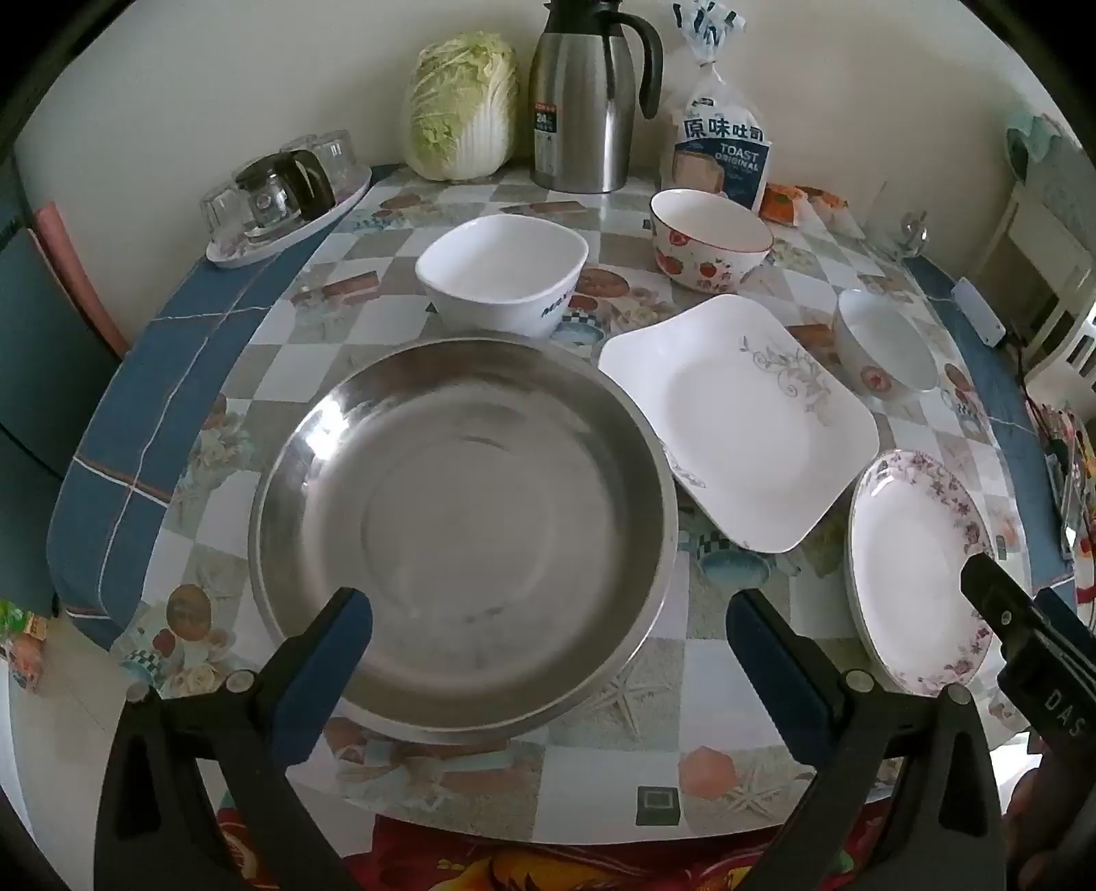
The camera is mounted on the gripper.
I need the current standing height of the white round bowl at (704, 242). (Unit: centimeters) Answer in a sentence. The white round bowl at (704, 242) stands 6.1 centimeters high.
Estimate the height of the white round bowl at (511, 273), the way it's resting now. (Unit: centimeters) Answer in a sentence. As it sits, the white round bowl at (511, 273) is 6.2 centimeters tall.
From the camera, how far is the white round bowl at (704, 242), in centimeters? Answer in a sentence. The white round bowl at (704, 242) appears at a camera distance of 27.6 centimeters.
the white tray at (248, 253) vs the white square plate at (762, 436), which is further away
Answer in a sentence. Of the white tray at (248, 253) and the white square plate at (762, 436), the camera is farther from the white tray.
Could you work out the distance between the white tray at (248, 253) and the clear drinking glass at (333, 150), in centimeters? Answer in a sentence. The distance separating the white tray at (248, 253) and the clear drinking glass at (333, 150) is roughly 19.4 centimeters.
